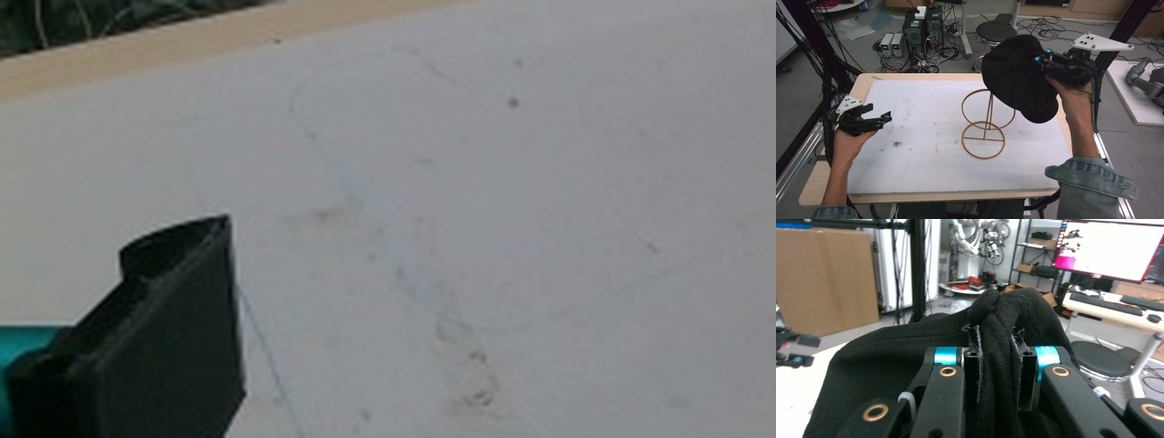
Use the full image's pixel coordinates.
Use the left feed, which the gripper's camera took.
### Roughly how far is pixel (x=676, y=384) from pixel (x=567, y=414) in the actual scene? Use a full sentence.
The segment joining pixel (x=676, y=384) and pixel (x=567, y=414) has a length of 3.8 centimetres.

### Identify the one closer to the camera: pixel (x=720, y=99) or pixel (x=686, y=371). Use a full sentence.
In the comparison between pixel (x=720, y=99) and pixel (x=686, y=371), the closer to the camera is pixel (x=686, y=371).

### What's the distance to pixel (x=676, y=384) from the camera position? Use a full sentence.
The distance from the camera to pixel (x=676, y=384) is 24.5 centimetres.

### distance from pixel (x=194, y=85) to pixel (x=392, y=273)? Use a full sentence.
Pixel (x=194, y=85) and pixel (x=392, y=273) sit about 15.1 centimetres from each other.

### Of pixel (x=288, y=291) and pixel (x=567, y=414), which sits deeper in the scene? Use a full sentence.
Of pixel (x=288, y=291) and pixel (x=567, y=414), the one farther from the camera is pixel (x=288, y=291).

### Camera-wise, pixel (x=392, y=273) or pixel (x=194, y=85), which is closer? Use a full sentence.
Depth-wise, of pixel (x=392, y=273) and pixel (x=194, y=85), the nearer is pixel (x=392, y=273).

